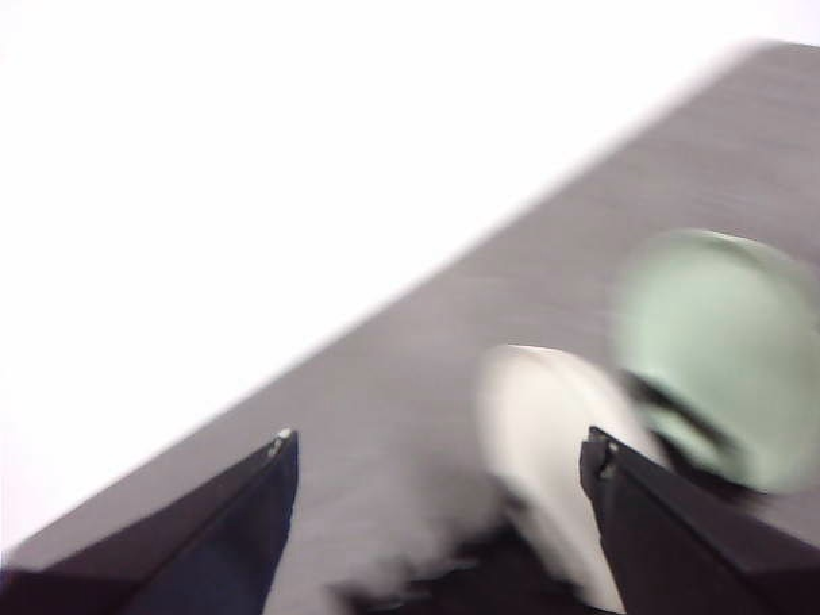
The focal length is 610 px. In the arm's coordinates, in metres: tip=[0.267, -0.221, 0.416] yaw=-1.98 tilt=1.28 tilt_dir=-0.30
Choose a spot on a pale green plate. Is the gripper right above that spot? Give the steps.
Pale green plate: pixel (724, 350)
Where the gripper would land: below the picture
Offset right in the picture ≈ 0.142 m
Offset up in the picture ≈ 0.301 m
Picture right, in the arm's axes = (cos(yaw), sin(yaw)) = (cos(-1.98), sin(-1.98)) = (-0.398, -0.917)
Picture up, in the arm's axes = (-sin(yaw), cos(yaw)) = (0.917, -0.398)
Move = offset right × picture right + offset up × picture up = 0.142 × (-0.398, -0.917) + 0.301 × (0.917, -0.398) = (0.220, -0.250) m
New position = tip + move = (0.267, -0.221) + (0.220, -0.250) = (0.487, -0.471) m
Distance to move = √(0.220² + (-0.250)²) = 0.333 m
Lined up (within 0.02 m)? 0.333 ≥ 0.02, so no
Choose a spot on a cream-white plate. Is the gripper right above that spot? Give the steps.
Cream-white plate: pixel (547, 448)
Where the gripper would land: below the picture
Offset right in the picture ≈ -0.019 m
Offset up in the picture ≈ 0.255 m
Picture right, in the arm's axes = (cos(yaw), sin(yaw)) = (cos(-1.98), sin(-1.98)) = (-0.398, -0.917)
Picture up, in the arm's axes = (-sin(yaw), cos(yaw)) = (0.917, -0.398)
Move = offset right × picture right + offset up × picture up = -0.019 × (-0.398, -0.917) + 0.255 × (0.917, -0.398) = (0.241, -0.084) m
New position = tip + move = (0.267, -0.221) + (0.241, -0.084) = (0.508, -0.305) m
Distance to move = √(0.241² + (-0.084)²) = 0.255 m
Lined up (within 0.02 m)? 0.255 ≥ 0.02, so no
